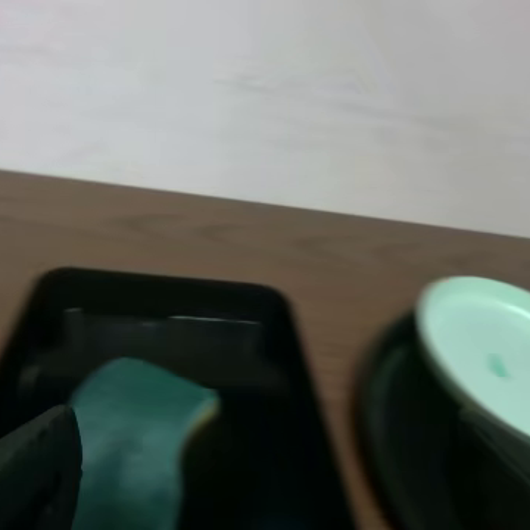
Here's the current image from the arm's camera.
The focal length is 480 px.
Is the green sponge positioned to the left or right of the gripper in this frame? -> With respect to the fingers, the green sponge is located on the left.
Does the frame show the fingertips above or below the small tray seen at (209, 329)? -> The fingertips appear below the small tray seen at (209, 329) in the frame.
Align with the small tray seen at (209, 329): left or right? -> In the photo, the small tray seen at (209, 329) is found to the left of the gripper.
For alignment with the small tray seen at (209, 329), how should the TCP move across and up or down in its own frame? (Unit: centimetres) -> To center the small tray seen at (209, 329) on the tool axis, the gripper moves 4.1 centimeters left and 13.3 centimeters down.
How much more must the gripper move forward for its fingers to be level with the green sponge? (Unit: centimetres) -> The along-axis distance from the fingertips to the green sponge works out to 12.9 centimeters.
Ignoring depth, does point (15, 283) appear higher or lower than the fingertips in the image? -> In the image, point (15, 283) appears higher than the fingertips.
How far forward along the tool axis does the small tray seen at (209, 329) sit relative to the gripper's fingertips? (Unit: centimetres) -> To be level with the small tray seen at (209, 329), the gripper must still advance 23.8 centimeters.
